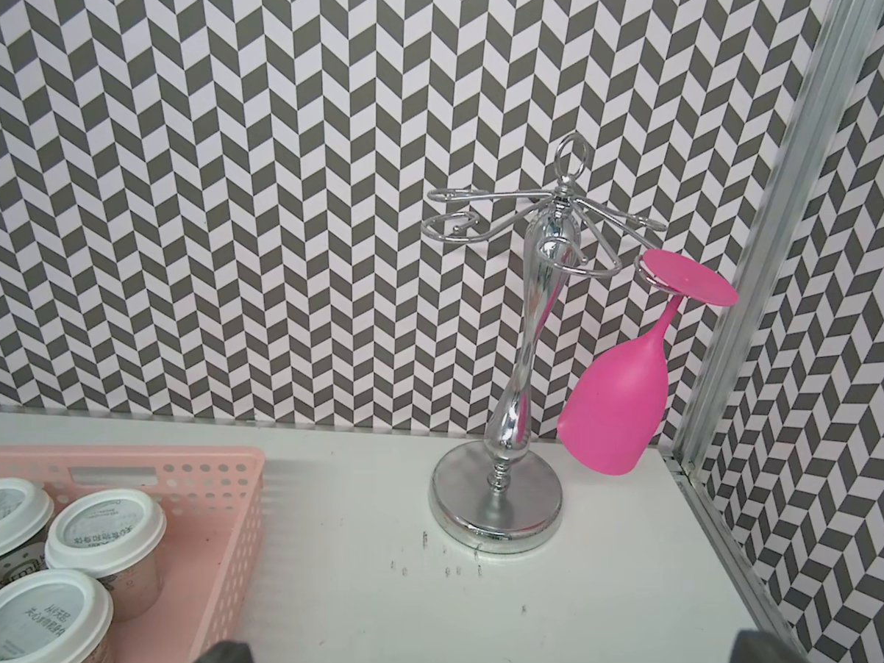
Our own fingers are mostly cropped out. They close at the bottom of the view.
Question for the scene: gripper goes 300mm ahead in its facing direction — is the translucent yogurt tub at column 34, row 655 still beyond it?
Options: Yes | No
No
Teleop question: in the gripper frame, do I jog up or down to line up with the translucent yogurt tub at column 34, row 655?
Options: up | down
down
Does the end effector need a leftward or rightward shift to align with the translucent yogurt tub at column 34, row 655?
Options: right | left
left
